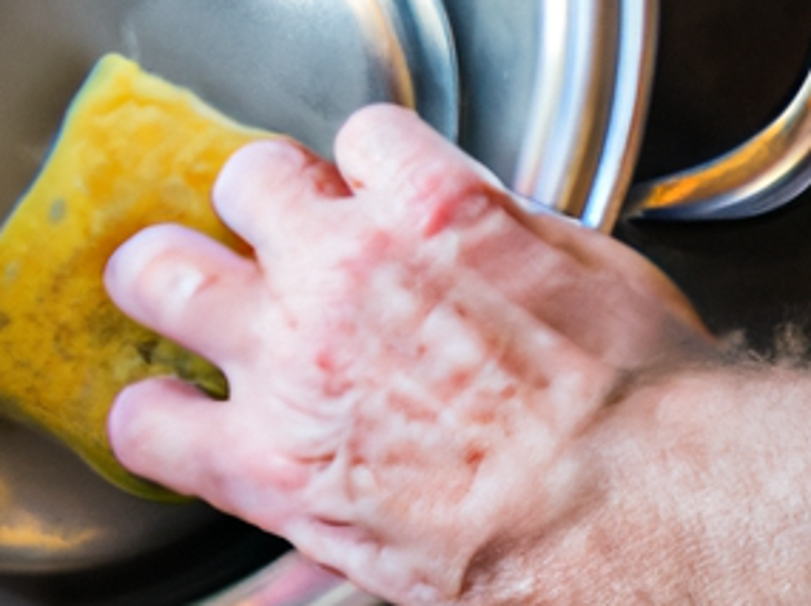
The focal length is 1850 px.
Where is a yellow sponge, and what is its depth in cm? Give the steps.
Position in the image: (61, 266)
Edge pixels: (15, 419), (169, 83)
Apparent span = sqrt((169 - 15)**2 + (419 - 83)**2) = 370 px
Real span ~ 8.0 cm
Distance = focal length * real span / apparent span = 1850 * 8.0 / 370 = 40.0 cm
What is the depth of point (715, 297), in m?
0.441
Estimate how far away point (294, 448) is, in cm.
35.0
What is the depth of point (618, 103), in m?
0.363
